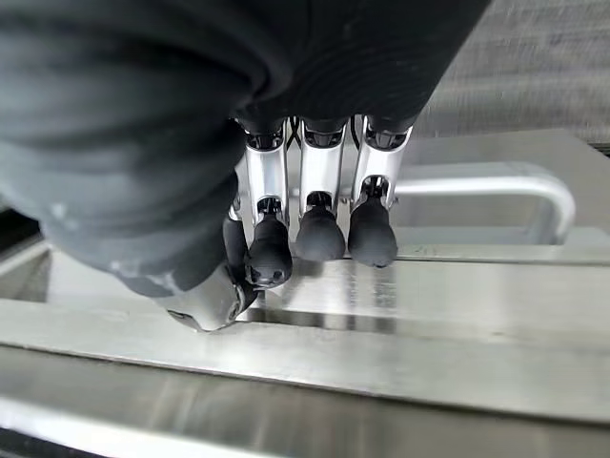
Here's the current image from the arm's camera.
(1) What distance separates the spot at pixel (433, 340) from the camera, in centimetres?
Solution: 11.0 centimetres
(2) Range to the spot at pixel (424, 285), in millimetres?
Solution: 127 millimetres
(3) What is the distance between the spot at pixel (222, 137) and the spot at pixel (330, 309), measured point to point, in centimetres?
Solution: 9.0 centimetres
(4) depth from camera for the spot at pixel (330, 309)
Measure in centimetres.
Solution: 12.8 centimetres
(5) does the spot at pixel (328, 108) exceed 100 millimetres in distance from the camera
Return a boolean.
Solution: false
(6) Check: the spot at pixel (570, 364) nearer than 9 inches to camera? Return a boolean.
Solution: true
